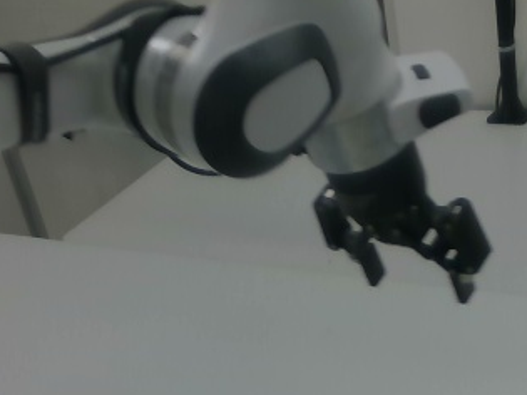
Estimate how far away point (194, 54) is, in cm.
64.6
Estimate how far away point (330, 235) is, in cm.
88.3
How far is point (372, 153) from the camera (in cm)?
73.9
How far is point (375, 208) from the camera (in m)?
0.78
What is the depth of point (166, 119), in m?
0.67
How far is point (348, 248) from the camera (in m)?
0.89
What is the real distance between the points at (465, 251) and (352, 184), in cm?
10.8
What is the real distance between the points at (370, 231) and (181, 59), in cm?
24.5
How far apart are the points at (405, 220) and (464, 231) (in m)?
0.05
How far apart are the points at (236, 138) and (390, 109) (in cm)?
13.6
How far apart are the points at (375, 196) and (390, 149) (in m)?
0.04
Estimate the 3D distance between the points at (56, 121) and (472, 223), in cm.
32.6
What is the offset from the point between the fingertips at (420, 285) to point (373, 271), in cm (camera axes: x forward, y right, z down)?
1.7, -4.0, -1.3
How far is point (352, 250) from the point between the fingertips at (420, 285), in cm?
6.9
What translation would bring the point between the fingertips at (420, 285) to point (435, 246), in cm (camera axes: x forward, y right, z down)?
-7.1, 0.4, -2.8
